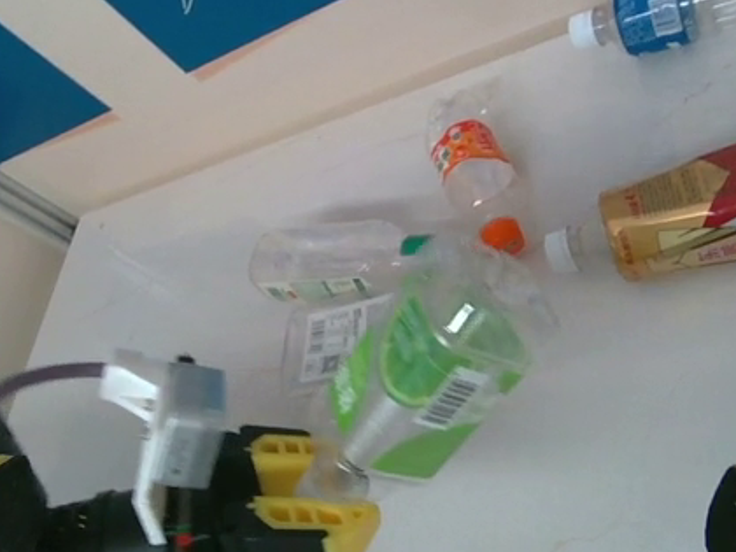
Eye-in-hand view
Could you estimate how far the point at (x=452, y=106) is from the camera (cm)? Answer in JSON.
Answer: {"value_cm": 58.9}
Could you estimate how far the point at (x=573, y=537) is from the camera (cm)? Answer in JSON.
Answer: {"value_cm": 42.8}
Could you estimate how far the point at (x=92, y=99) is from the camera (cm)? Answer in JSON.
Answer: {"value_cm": 77.6}
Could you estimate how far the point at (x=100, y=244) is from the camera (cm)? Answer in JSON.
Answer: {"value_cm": 92.2}
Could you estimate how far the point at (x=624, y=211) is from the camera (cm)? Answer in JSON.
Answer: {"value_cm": 43.6}
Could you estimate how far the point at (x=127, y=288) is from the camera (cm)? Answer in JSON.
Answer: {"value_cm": 83.5}
